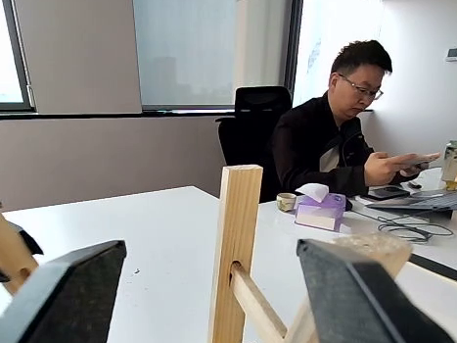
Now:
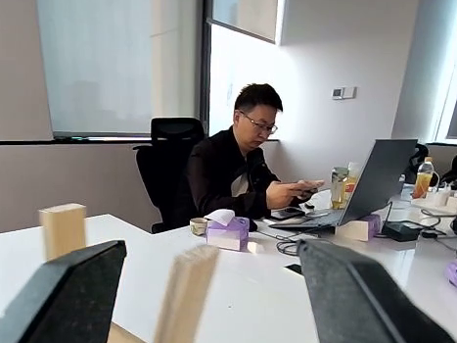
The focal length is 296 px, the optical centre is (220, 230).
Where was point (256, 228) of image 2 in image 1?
[351, 208]
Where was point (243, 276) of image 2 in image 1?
hidden
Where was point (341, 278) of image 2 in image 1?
on the gripper
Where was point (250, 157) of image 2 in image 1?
[344, 127]
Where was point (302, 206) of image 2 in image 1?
[405, 185]
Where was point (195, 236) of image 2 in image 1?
[281, 212]
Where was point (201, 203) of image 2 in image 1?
[286, 178]
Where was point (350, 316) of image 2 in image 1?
on the gripper
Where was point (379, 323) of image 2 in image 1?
on the gripper
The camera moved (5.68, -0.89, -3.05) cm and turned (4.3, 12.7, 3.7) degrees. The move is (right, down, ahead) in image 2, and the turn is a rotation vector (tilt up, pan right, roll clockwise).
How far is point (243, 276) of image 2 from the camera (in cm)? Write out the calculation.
In image 1: hidden, so can't triangulate
Depth ~ 64.6 cm
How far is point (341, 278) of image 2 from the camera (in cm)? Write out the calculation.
In image 1: it moves with the camera, so can't triangulate
Depth ~ 7.4 cm
